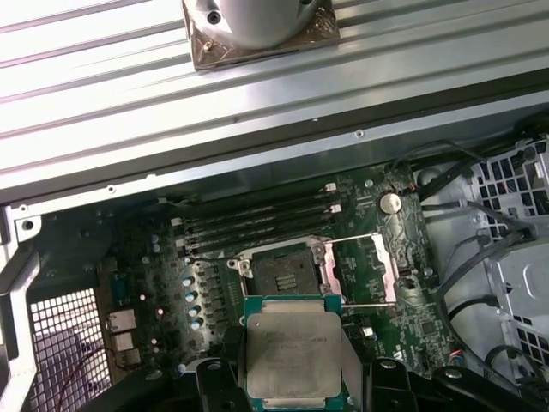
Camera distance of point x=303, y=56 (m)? Roughly 0.36 m
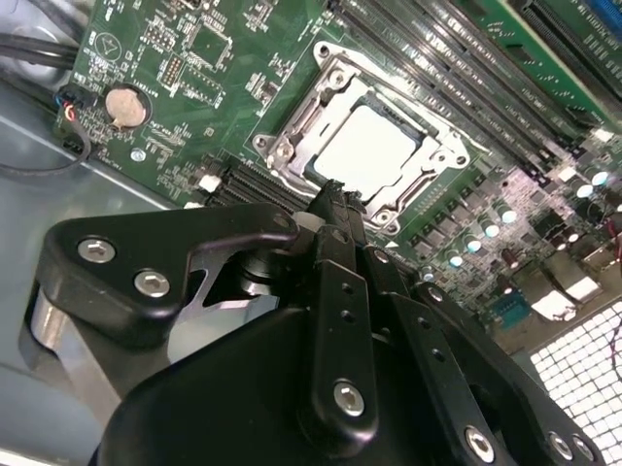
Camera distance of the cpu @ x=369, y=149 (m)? Roughly 0.20 m
